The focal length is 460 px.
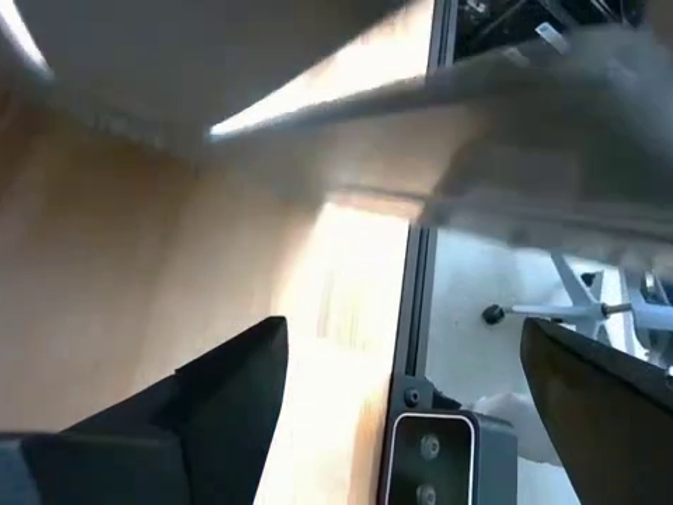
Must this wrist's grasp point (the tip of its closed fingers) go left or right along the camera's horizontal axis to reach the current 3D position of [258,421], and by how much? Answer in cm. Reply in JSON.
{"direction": "left", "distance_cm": 3.1}

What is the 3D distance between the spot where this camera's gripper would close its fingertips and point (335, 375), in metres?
0.10

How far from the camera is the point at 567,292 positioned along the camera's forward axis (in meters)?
1.69

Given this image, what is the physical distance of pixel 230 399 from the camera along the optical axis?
2.88 inches

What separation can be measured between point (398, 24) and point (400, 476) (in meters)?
0.26

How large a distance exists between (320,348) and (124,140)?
4.50 inches

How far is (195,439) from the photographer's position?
0.204 ft

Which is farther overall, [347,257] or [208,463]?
[347,257]

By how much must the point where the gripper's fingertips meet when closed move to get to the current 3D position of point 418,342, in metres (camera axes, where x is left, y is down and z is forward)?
(-0.025, 0.026, 0.119)

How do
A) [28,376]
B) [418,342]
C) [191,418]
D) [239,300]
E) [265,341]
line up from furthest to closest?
[418,342], [239,300], [28,376], [265,341], [191,418]

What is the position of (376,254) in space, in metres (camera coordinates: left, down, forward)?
(-0.021, 0.001, 0.229)

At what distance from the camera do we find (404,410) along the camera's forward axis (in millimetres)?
192

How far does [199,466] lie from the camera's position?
0.210 feet

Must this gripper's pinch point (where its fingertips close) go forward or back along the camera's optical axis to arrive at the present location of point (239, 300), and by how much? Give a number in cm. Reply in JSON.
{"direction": "forward", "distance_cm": 7.7}

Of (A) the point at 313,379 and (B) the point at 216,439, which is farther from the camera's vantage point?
(A) the point at 313,379

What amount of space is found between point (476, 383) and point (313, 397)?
4.109 feet

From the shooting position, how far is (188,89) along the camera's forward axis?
0.20 meters

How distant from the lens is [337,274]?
214 millimetres

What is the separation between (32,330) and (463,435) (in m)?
0.15

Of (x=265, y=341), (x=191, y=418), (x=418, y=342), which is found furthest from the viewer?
(x=418, y=342)

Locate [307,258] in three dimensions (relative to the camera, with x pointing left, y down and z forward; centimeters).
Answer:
(1.3, 0.3, 20.8)

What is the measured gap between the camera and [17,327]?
0.480 feet

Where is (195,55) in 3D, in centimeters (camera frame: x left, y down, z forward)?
(6.2, -8.7, 20.4)

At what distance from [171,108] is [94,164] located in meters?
0.04

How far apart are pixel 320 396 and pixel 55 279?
0.11 m

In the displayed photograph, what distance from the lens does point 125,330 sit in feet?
0.53
